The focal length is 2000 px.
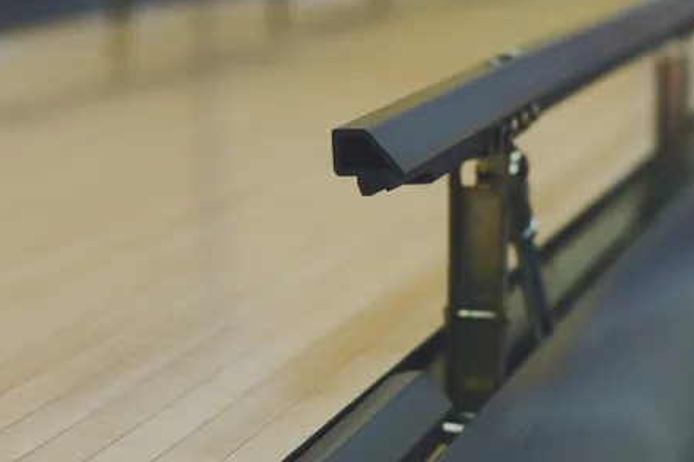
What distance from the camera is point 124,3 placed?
7.17 meters

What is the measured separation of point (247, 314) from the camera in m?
3.19

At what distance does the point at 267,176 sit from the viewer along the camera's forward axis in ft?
15.0

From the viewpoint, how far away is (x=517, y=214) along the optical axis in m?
3.07

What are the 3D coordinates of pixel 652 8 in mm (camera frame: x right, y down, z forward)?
(636, -464, 4138)

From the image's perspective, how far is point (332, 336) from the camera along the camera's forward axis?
3047 mm

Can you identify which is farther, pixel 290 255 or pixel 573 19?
pixel 573 19

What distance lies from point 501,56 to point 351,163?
813 millimetres

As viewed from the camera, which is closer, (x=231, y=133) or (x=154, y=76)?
(x=231, y=133)

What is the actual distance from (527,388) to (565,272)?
885 millimetres

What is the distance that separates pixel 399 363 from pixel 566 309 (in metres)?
0.67

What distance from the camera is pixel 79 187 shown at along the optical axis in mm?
4428

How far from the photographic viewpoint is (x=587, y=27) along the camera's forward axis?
3574 millimetres

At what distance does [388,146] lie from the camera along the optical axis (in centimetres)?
231

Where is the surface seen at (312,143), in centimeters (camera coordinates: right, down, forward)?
(-9, -22, 508)

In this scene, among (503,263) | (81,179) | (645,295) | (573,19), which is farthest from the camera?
(573,19)

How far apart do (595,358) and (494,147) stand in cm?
42

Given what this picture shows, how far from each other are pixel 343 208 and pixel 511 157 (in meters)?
1.23

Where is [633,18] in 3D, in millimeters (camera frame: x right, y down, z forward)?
(567, -422, 3936)

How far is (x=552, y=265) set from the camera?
374 cm

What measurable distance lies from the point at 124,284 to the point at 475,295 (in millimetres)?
776

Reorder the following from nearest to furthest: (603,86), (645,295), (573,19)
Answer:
1. (645,295)
2. (603,86)
3. (573,19)

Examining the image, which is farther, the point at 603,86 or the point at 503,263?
the point at 603,86
